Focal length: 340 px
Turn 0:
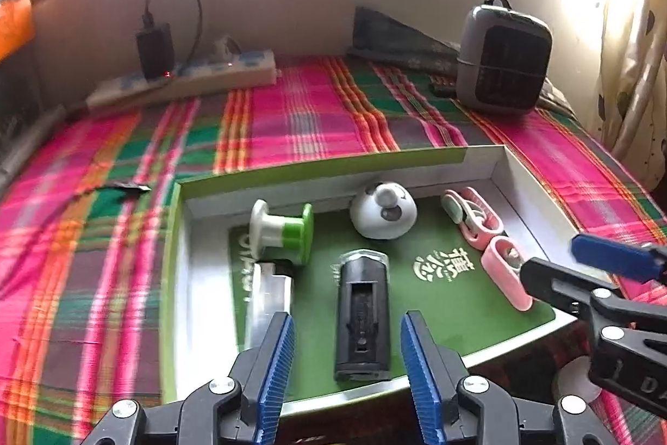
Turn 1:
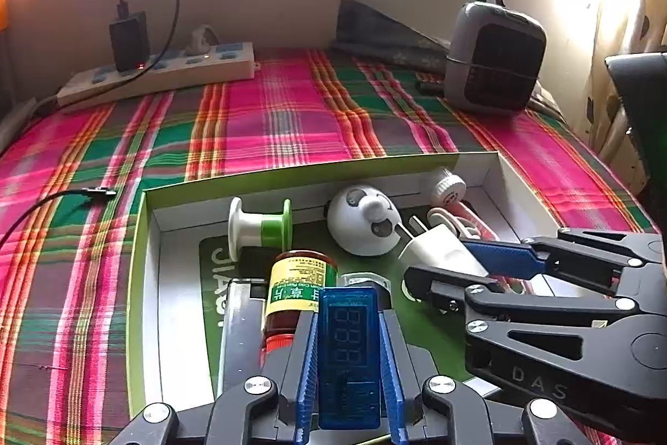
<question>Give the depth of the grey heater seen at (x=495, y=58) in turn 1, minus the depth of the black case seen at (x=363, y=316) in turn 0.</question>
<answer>14.9 cm</answer>
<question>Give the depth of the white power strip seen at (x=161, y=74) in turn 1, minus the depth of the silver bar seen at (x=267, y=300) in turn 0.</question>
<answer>13.9 cm</answer>
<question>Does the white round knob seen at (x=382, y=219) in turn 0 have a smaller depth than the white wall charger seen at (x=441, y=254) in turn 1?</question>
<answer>No</answer>
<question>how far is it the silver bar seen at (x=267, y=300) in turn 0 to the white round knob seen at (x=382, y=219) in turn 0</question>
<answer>8.3 cm</answer>
